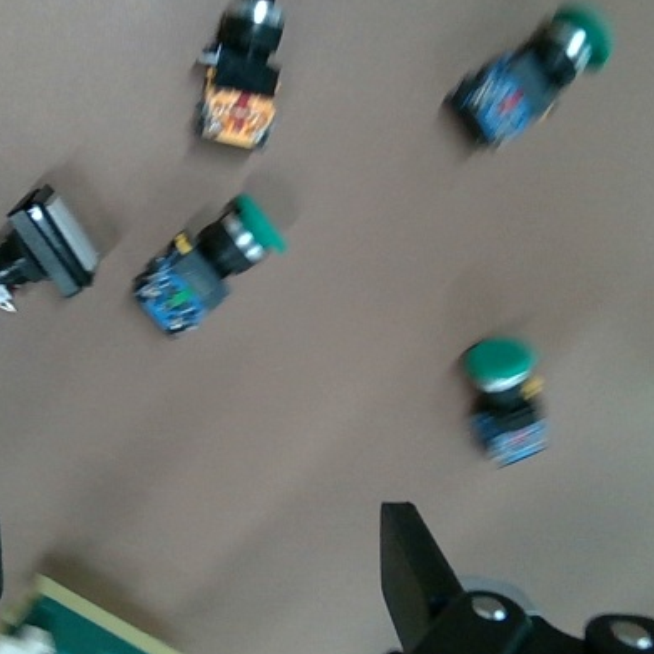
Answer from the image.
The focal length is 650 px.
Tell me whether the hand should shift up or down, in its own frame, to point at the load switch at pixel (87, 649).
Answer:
down
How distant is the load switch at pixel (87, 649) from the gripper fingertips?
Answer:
approximately 11 in
